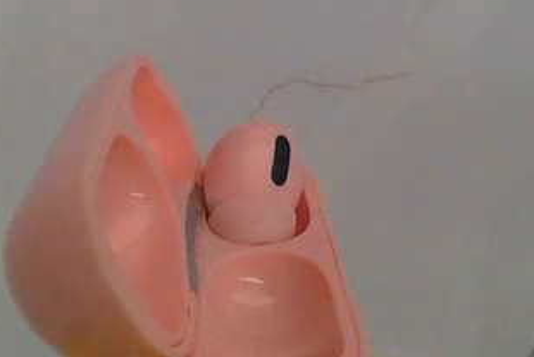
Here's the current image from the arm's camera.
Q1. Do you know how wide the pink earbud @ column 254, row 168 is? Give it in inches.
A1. 0.6 inches

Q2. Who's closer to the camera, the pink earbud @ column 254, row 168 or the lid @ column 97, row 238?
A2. the lid

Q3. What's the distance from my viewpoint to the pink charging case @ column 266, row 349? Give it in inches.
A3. 3.1 inches

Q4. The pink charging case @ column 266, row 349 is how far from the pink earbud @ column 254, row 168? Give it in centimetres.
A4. 2.7 centimetres

